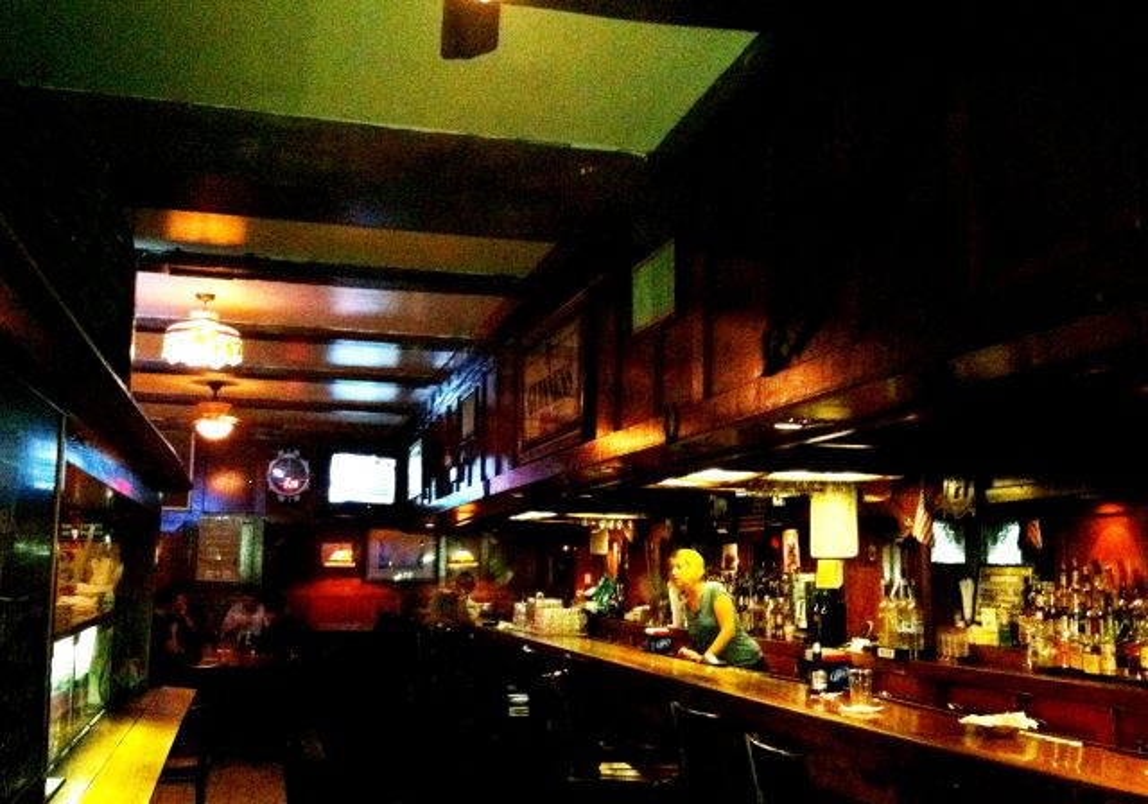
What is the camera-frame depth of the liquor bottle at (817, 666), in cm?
566.4
